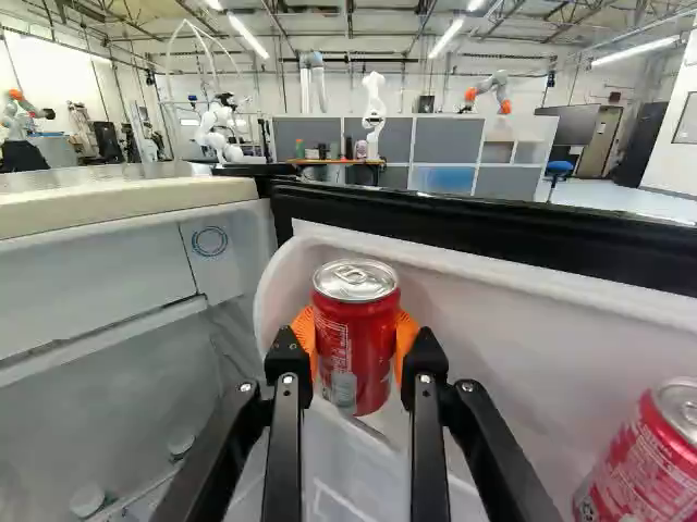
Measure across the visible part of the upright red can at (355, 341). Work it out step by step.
True size ≈ 11.6 cm
Opposite edges: (355, 259), (355, 414)
Apparent size = 414 - 259 = 155 px
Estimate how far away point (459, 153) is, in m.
3.300
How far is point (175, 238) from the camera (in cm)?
29.3
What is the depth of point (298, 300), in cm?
23.3
